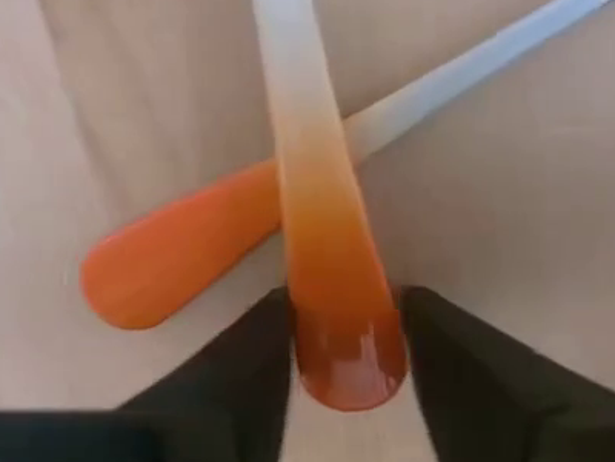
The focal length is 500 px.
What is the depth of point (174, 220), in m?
0.094
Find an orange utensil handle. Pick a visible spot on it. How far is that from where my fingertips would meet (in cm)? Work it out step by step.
Where the fingertips would meet: at (345, 324), depth ~ 10.9 cm
Orange utensil handle: at (157, 262), depth ~ 9.7 cm
Ahead = object depth - fingertip depth = 9.7 - 10.9 = -1.2 cm
Right of the fingertips ~ -3.8 cm
Down from the fingertips ~ -1.4 cm
Straight-line distance = sqrt(ahead**2 + right**2 + down**2) = sqrt((-1.2)**2 + (-3.8)**2 + (-1.4)**2) = 4.2 cm
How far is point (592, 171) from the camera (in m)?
0.088
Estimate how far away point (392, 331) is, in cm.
9.6
